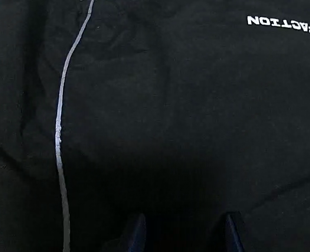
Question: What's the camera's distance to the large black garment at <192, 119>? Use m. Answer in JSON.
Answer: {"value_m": 0.147}

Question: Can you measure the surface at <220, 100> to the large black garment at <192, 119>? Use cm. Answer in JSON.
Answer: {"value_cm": 2.2}

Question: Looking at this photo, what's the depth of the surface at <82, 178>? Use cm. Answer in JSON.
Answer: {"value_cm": 13.8}

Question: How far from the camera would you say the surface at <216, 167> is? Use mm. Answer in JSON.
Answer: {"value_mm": 132}

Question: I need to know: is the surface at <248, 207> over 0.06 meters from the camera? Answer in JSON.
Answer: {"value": true}

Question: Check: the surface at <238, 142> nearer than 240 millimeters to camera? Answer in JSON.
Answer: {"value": true}

